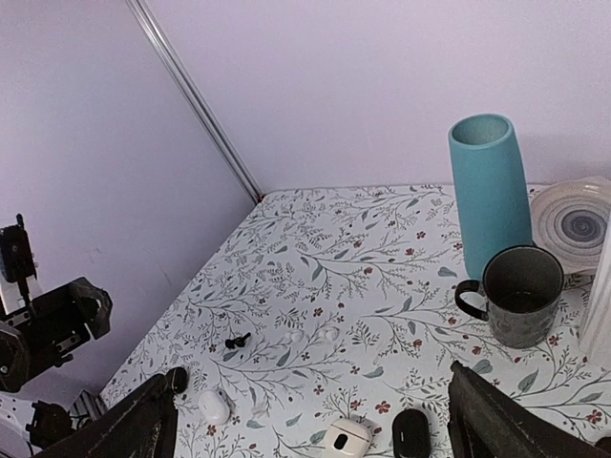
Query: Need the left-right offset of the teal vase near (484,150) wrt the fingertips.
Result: To be in line with the teal vase near (484,150), the fingertips should slide 6.4 inches right.
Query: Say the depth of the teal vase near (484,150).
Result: The teal vase near (484,150) is at a depth of 10.4 inches.
